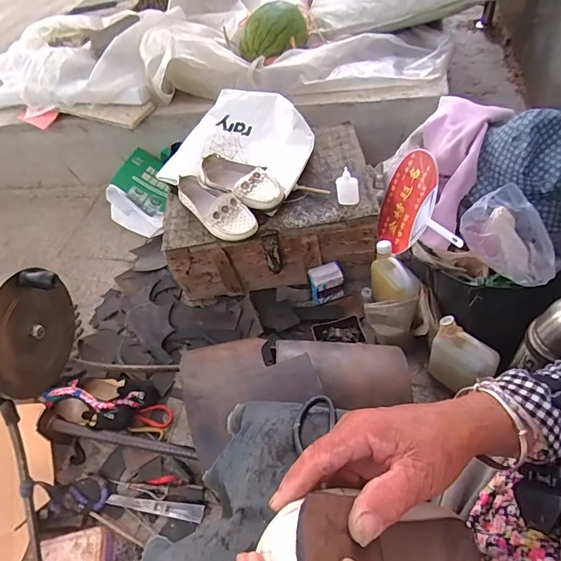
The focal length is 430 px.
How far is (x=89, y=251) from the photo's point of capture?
49.68 inches

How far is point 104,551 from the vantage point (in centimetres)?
75.2

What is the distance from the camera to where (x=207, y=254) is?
0.96m

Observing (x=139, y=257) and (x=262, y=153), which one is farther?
(x=139, y=257)

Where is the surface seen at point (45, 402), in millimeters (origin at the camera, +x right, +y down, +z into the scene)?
(-510, 264, 929)

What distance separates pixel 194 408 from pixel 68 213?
95.1cm

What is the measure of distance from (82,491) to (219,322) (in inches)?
17.45

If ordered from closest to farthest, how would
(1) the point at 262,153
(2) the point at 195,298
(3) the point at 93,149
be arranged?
(1) the point at 262,153, (2) the point at 195,298, (3) the point at 93,149

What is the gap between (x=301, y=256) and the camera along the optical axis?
96.7cm

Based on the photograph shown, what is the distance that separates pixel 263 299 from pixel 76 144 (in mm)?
819

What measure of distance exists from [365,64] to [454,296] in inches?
22.48

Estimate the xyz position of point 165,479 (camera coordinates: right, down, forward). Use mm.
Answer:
(-227, 392, 842)

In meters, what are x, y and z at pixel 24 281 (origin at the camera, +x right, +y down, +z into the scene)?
(-0.317, 0.001, 0.529)

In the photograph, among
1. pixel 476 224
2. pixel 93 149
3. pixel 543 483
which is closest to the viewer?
pixel 543 483

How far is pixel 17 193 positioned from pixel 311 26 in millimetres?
1173

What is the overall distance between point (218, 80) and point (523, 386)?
103.8cm

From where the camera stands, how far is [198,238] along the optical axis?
0.93 metres

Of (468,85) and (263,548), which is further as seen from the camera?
(468,85)

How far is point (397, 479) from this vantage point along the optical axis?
9.84 inches

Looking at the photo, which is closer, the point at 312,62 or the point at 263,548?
the point at 263,548

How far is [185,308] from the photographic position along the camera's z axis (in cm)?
107.6

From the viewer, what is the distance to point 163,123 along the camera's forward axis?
1.24m

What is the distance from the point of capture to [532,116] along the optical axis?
688 millimetres
